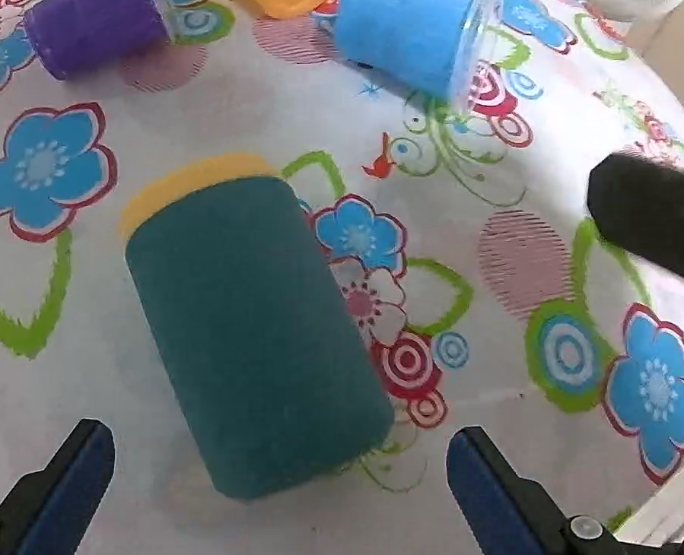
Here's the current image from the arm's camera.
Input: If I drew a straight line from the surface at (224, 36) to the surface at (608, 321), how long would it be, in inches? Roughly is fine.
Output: Going straight from the surface at (224, 36) to the surface at (608, 321) covers 11 in.
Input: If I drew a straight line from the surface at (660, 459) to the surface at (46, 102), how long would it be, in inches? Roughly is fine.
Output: Going straight from the surface at (660, 459) to the surface at (46, 102) covers 16 in.
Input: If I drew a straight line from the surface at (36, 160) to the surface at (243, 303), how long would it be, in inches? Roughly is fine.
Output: Going straight from the surface at (36, 160) to the surface at (243, 303) covers 7 in.
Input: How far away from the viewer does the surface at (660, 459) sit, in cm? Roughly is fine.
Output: Relative to the camera, the surface at (660, 459) sits at a depth of 19 cm.
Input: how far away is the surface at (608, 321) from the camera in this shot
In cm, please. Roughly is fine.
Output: From the lens, the surface at (608, 321) is about 22 cm away.
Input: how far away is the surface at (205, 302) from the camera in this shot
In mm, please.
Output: Relative to the camera, the surface at (205, 302) sits at a depth of 136 mm.
